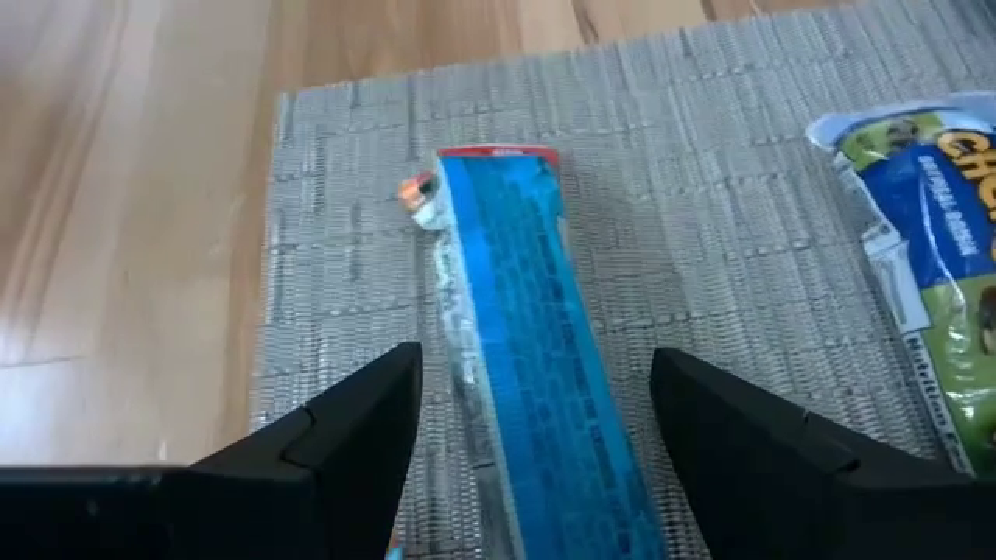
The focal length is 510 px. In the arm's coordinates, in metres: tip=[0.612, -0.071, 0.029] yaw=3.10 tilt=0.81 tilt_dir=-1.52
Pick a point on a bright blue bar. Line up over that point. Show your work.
Bright blue bar: at (522, 311)
Where the gripper would land: (548, 372)
Gap right in the image ≈ -0.004 m
Gap up in the image ≈ 0.010 m
Image right, in the arm's axes = (cos(yaw), sin(yaw)) = (cos(3.10), sin(3.10)) = (-0.999, 0.042)
Image up, in the arm's axes = (-sin(yaw), cos(yaw)) = (-0.042, -0.999)
Move = gap right × image right + gap up × image up = -0.004 × (-0.999, 0.042) + 0.010 × (-0.042, -0.999) = (0.004, -0.010) m
Target = tip + move = (0.612, -0.071) + (0.004, -0.010) = (0.616, -0.081) m
Distance to move = √(0.004² + (-0.010)²) = 0.011 m
Already lined up (within 0.02 m)? 0.011 < 0.02, so yes
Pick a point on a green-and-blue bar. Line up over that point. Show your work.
Green-and-blue bar: at (934, 234)
Where the gripper would land: (548, 372)
Gap right in the image ≈ 0.080 m
Gap up in the image ≈ 0.023 m
Image right, in the arm's axes = (cos(yaw), sin(yaw)) = (cos(3.10), sin(3.10)) = (-0.999, 0.042)
Image up, in the arm's axes = (-sin(yaw), cos(yaw)) = (-0.042, -0.999)
Move = gap right × image right + gap up × image up = 0.080 × (-0.999, 0.042) + 0.023 × (-0.042, -0.999) = (-0.081, -0.020) m
Target = tip + move = (0.612, -0.071) + (-0.081, -0.020) = (0.531, -0.091) m
Distance to move = √((-0.081)² + (-0.020)²) = 0.083 m
Already lined up (within 0.02 m)? 0.083 ≥ 0.02, so no
